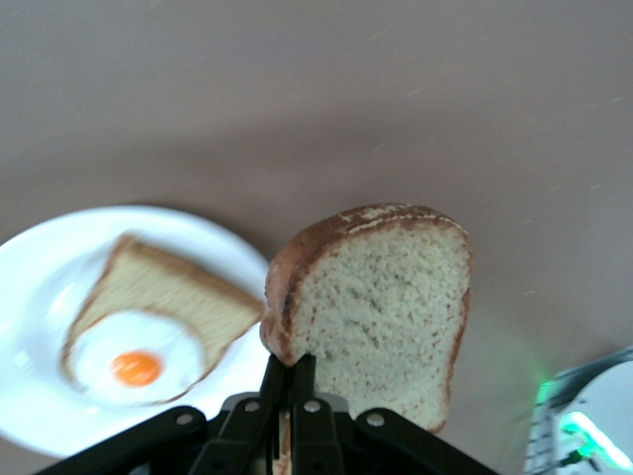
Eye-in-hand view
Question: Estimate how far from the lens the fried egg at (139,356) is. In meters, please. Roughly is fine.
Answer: 0.27 meters

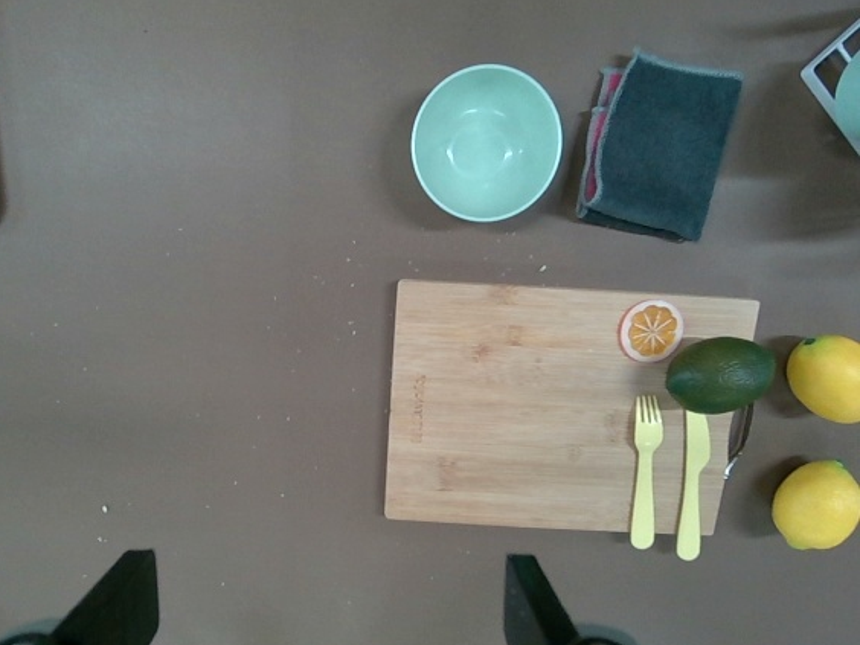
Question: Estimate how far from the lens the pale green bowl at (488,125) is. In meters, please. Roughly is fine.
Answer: 0.50 meters

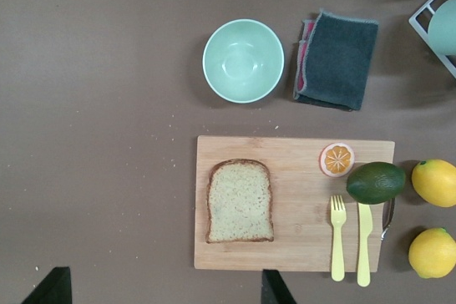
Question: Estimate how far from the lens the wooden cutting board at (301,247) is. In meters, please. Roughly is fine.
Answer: 0.57 meters

